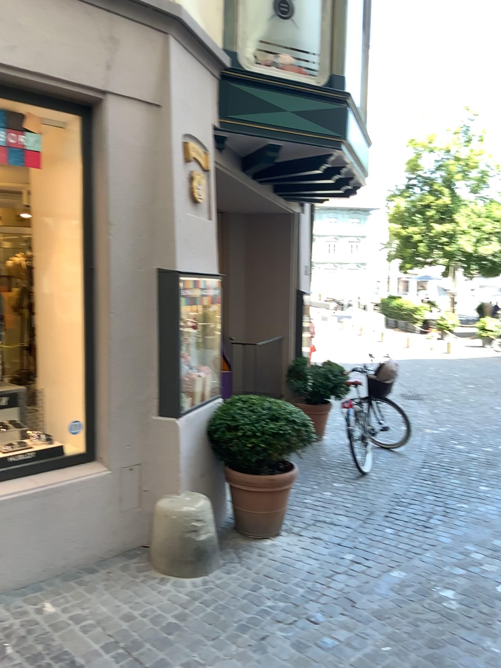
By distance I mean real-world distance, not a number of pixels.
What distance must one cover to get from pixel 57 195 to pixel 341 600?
10.0 feet

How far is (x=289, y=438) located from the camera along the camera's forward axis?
3947 millimetres

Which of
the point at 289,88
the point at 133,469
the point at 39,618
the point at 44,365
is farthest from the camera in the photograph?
the point at 289,88

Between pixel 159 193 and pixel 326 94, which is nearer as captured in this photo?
pixel 159 193

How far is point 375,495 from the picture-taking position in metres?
4.86

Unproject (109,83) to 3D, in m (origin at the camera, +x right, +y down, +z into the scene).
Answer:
(-0.84, -1.47, 3.29)

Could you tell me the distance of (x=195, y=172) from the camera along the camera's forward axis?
155 inches

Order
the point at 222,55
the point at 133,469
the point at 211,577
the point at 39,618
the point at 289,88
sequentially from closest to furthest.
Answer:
the point at 39,618 → the point at 211,577 → the point at 133,469 → the point at 222,55 → the point at 289,88

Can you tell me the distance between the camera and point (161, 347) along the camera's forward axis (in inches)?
143

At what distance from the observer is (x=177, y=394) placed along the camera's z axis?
3725 millimetres

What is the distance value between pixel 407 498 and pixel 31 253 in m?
3.62

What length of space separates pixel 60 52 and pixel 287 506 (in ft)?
11.8

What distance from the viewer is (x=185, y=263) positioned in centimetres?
378

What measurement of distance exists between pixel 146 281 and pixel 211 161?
3.92 ft

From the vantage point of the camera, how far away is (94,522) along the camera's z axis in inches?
137

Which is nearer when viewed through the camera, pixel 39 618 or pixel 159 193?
pixel 39 618

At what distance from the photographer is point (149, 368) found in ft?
12.0

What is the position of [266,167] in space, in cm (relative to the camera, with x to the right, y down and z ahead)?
(13, -147, 496)

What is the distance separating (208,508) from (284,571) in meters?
0.62

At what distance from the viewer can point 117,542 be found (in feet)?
11.8

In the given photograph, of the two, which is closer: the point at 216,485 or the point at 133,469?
the point at 133,469

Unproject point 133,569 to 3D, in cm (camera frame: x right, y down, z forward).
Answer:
(-73, 146, 343)

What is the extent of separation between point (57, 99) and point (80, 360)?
1570 mm
